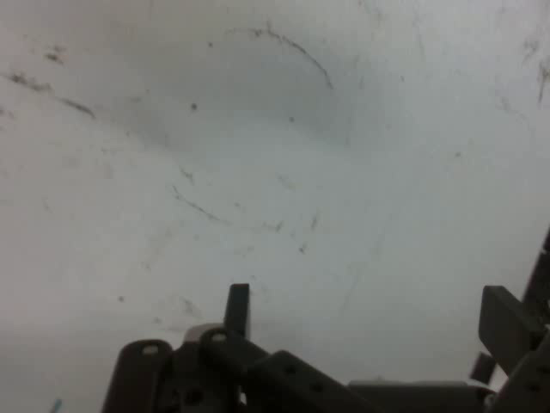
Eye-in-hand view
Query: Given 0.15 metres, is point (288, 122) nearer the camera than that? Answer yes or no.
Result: No
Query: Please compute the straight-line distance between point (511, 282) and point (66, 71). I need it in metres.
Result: 0.294 metres
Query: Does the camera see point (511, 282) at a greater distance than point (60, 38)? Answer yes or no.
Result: Yes
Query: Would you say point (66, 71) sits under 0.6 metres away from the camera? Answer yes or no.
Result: Yes
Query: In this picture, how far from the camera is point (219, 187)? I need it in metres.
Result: 0.303 metres
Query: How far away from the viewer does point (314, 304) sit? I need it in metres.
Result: 0.318 metres
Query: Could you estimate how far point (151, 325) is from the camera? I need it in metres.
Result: 0.308 metres
